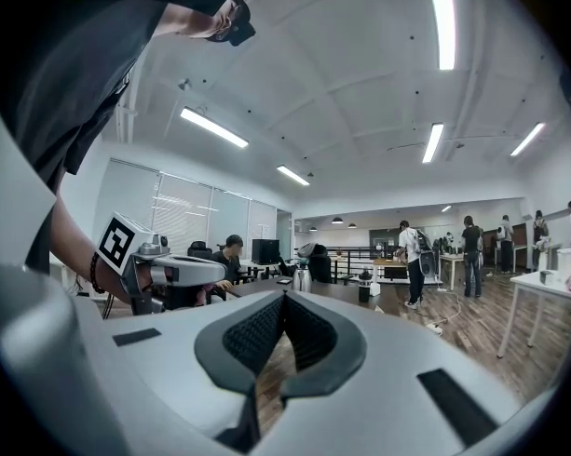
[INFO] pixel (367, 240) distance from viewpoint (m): 5.514
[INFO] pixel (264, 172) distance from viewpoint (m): 4.347
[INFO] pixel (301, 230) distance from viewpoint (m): 6.107
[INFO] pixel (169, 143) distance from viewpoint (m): 2.187
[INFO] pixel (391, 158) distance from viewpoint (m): 3.297
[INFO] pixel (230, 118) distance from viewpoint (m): 2.446
